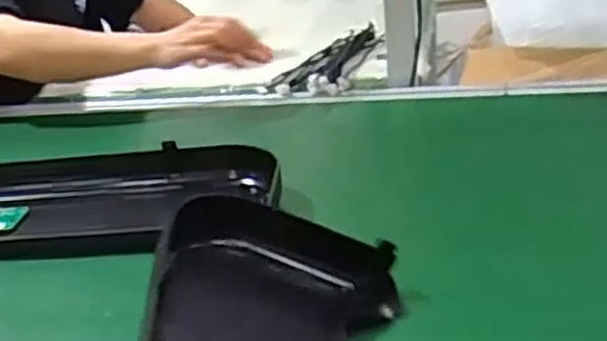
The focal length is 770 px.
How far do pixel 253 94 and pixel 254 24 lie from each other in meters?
0.455

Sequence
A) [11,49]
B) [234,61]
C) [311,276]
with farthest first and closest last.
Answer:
1. [234,61]
2. [11,49]
3. [311,276]

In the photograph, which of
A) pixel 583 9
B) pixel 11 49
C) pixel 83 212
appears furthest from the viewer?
pixel 583 9

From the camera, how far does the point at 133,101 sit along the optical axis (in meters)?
1.132

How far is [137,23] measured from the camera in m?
1.455

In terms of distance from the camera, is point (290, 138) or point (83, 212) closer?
point (83, 212)

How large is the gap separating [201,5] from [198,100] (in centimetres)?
70.1

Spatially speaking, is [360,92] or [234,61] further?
[234,61]

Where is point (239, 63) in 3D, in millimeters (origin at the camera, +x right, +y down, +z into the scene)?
(-102, -170, 1211)

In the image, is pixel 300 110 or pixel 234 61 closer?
pixel 300 110

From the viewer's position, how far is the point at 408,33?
1.016 m

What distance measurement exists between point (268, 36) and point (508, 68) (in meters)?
0.824

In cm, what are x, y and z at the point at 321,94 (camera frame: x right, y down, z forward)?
(2.4, -10.3, 104.2)

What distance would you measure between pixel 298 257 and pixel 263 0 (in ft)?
3.859

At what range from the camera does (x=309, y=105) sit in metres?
1.043

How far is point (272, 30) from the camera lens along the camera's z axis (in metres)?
1.413

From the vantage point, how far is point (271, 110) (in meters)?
1.039

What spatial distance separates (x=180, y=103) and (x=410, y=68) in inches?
12.88

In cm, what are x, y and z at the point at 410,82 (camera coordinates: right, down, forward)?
(14.6, -11.9, 104.6)

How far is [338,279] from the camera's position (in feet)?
1.908

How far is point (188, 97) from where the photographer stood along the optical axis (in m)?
1.118

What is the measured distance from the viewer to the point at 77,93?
119.3 cm

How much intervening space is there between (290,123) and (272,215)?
1.615 ft
